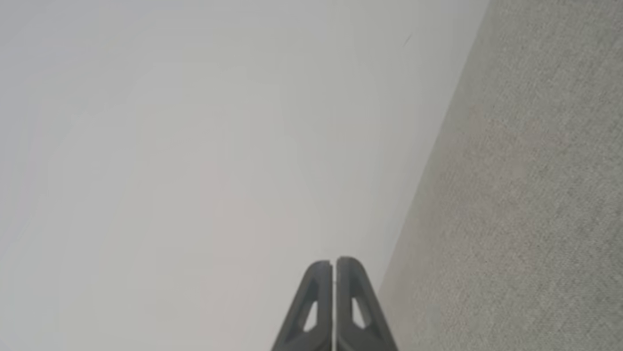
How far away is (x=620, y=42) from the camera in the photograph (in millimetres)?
192

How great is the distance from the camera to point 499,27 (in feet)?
1.072

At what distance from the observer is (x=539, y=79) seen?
0.250m

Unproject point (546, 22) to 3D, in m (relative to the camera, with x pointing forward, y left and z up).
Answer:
(0.259, -0.140, 0.091)

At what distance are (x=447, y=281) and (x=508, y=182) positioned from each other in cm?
9.1

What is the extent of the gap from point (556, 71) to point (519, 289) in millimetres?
120

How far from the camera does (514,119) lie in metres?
0.268

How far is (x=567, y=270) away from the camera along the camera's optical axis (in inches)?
7.63

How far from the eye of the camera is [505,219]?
25.3cm

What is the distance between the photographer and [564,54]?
23.1 centimetres

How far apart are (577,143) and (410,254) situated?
215mm

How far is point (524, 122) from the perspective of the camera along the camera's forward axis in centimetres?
25.6

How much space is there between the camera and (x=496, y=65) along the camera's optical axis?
31.5 centimetres

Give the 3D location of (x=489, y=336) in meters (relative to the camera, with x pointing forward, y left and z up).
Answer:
(0.243, -0.102, -0.092)

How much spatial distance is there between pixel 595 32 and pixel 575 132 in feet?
0.166

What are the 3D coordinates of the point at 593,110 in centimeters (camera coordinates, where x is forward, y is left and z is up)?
(20.0, -13.1, 3.0)
